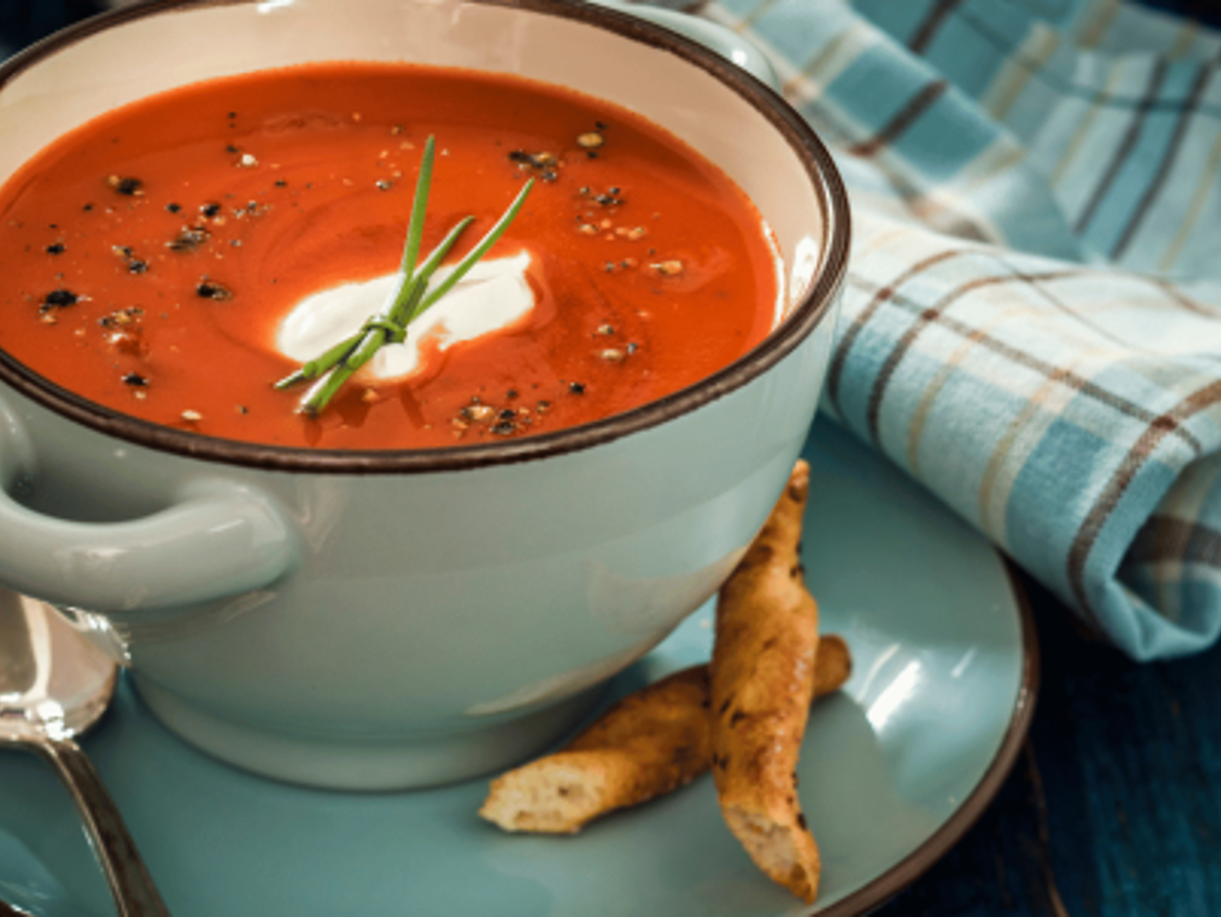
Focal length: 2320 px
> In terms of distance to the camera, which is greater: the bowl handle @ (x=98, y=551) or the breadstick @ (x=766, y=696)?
The breadstick lies farther out.
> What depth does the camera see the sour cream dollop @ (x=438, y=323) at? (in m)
That's 0.320 m.
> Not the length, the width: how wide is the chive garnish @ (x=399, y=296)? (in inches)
I'd put it at 0.2 in.
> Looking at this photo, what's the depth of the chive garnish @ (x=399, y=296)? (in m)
About 0.317 m.
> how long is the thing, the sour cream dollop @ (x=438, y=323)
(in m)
Approximately 0.036 m.
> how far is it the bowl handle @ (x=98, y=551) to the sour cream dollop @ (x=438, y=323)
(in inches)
Just about 2.7 in.
